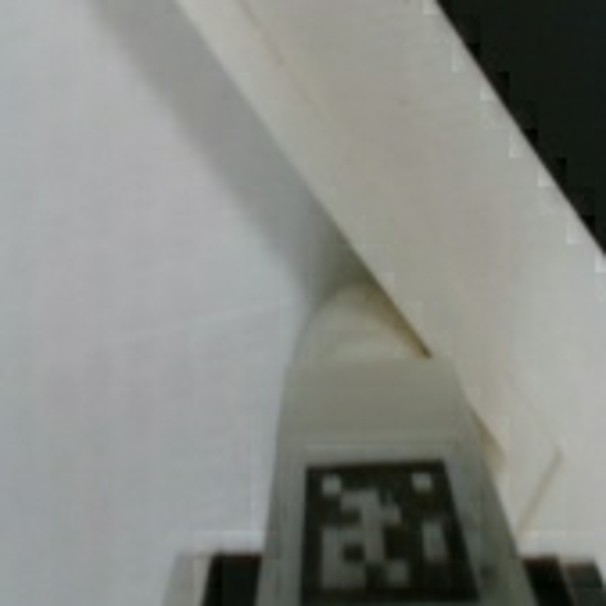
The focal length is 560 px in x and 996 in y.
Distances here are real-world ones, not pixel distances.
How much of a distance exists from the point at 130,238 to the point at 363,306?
0.176ft

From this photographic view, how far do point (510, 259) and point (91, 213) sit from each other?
3.55 inches

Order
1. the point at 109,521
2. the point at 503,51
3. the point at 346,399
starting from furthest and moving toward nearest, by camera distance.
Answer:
the point at 109,521 > the point at 503,51 > the point at 346,399

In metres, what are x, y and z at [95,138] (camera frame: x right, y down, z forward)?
(-0.045, -0.020, 0.128)

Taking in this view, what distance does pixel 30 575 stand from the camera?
14.4 centimetres

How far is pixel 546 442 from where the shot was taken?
4.12 inches

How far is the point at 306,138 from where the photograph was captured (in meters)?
0.099

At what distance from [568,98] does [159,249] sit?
0.093 meters

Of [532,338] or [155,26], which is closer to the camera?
[532,338]

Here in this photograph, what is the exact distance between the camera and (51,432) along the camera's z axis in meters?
0.139

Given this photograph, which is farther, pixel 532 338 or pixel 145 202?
pixel 145 202

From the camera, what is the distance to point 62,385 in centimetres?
13.7

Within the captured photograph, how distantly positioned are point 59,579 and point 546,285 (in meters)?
0.120

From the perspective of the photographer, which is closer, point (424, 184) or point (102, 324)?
point (424, 184)

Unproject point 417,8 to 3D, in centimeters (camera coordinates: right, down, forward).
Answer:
(1.9, -2.8, 9.5)

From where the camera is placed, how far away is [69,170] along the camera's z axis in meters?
0.129

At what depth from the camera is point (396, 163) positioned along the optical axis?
99 mm

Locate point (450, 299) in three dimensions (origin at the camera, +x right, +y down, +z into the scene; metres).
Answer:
(0.027, 0.000, 0.102)

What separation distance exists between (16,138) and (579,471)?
124mm

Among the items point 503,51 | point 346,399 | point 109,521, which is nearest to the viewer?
point 346,399

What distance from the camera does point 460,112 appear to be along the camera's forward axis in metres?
0.097

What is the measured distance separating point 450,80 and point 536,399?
3.7 cm

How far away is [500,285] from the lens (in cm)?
10.1
